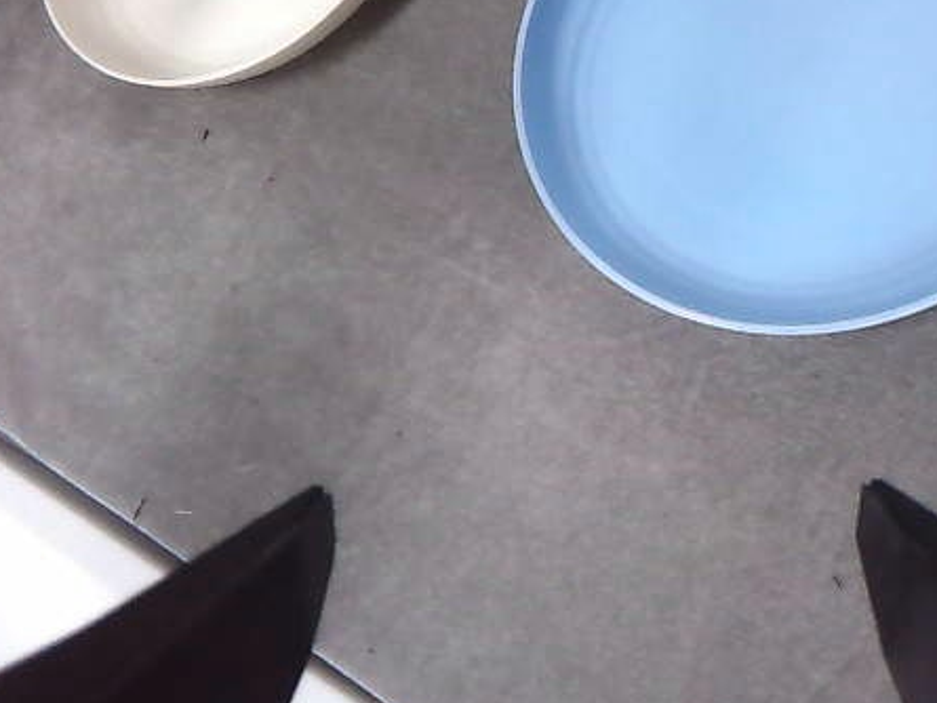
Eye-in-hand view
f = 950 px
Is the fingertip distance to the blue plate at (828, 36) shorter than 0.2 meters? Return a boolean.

False

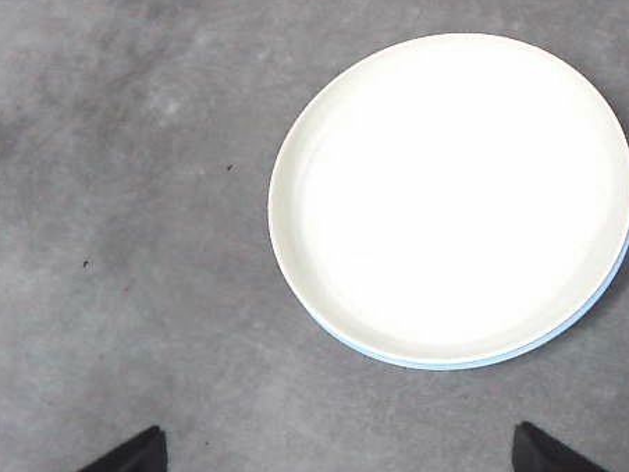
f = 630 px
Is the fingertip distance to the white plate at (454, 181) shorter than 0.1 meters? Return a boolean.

False

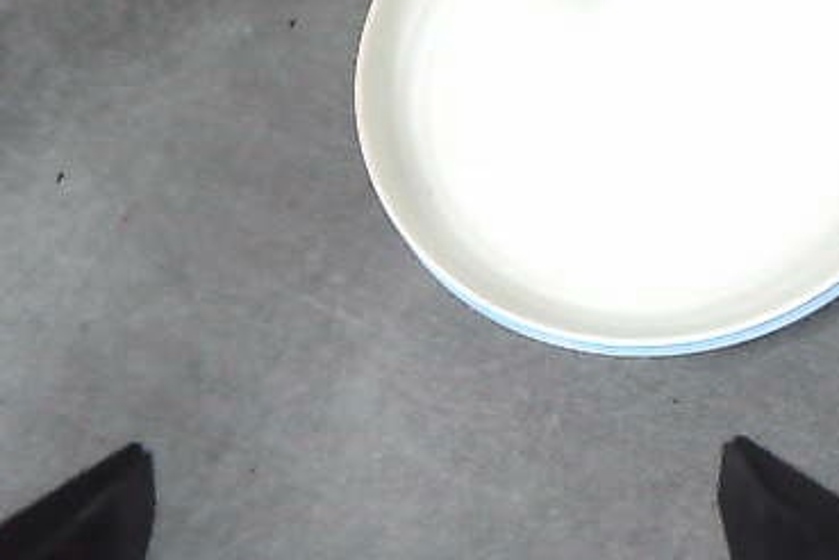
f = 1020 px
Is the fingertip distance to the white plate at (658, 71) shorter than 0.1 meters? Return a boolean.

False

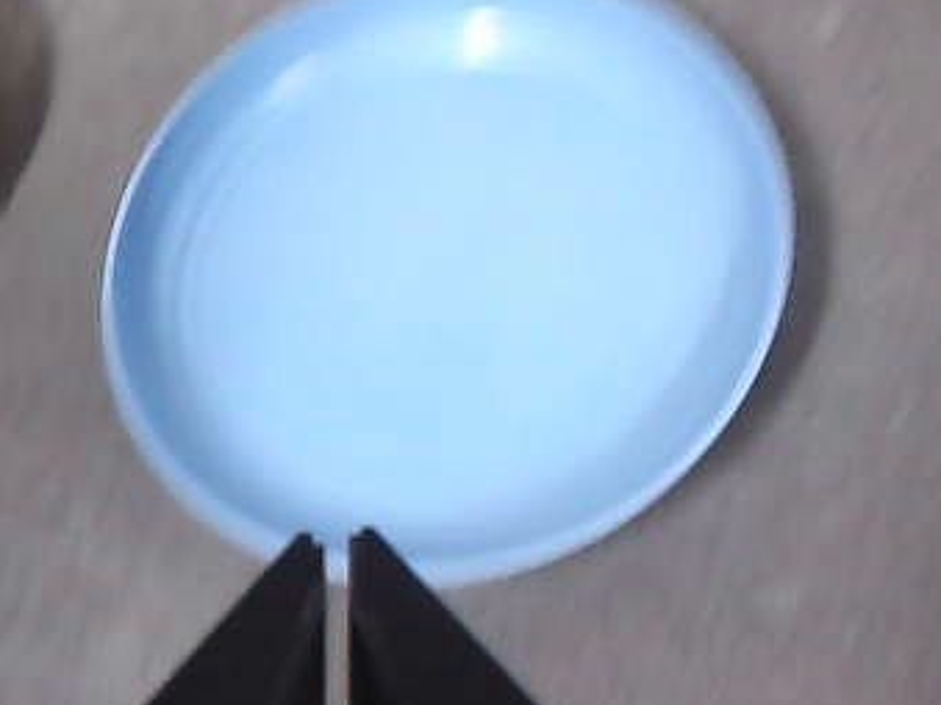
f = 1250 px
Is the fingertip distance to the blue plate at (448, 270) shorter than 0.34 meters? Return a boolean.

True

